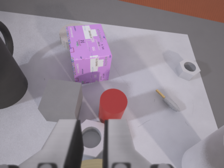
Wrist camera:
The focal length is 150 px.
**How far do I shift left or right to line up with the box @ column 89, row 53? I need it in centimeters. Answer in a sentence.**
The lateral shift required before the jaws line up with the box @ column 89, row 53 is 1.8cm to the left.

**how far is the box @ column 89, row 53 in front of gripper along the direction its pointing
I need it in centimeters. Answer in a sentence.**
The fingertips would draw level with the box @ column 89, row 53 after a forward move of 13.2cm.

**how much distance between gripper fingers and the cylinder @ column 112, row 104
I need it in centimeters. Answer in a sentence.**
From the fingertips, the distance to the cylinder @ column 112, row 104 comes to 9.2cm.

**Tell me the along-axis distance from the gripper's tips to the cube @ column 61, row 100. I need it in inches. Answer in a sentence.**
The axial distance from the jaws to the cube @ column 61, row 100 is 3.4in.

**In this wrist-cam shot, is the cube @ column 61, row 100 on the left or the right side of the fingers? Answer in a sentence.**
In the photo, the cube @ column 61, row 100 is found to the left of the gripper.

